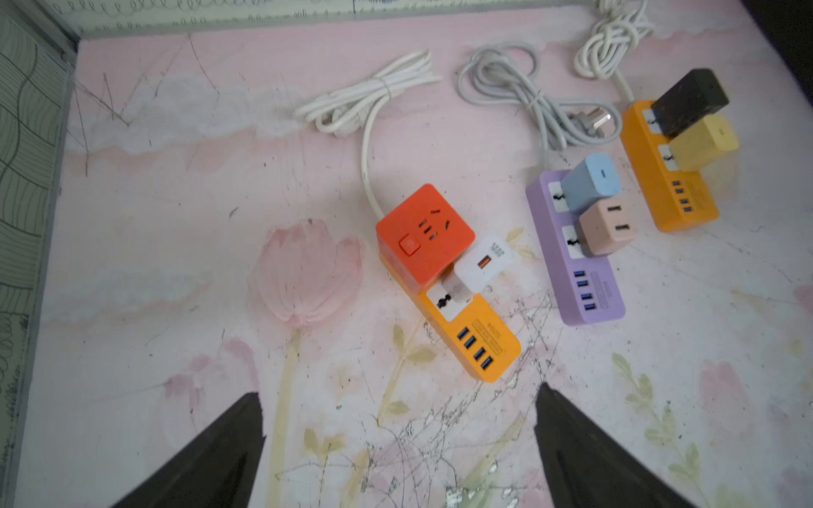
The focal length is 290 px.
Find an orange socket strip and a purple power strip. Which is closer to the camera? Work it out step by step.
Orange socket strip: at (676, 191), depth ≈ 32.9 cm
Purple power strip: at (585, 288), depth ≈ 28.3 cm
Comparison: 28.3 < 32.9
Closer: purple power strip
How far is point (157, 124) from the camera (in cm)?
33.0
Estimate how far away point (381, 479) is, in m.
0.25
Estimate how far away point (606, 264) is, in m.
0.29
